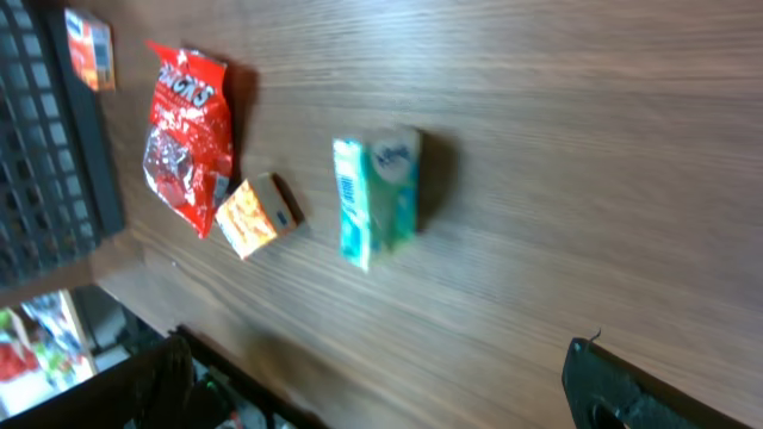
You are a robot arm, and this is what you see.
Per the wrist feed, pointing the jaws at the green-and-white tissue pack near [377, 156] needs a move up.
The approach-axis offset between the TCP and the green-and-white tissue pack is 13 centimeters.
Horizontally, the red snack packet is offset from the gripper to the left.
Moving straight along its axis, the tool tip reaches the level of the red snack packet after 25 centimeters.
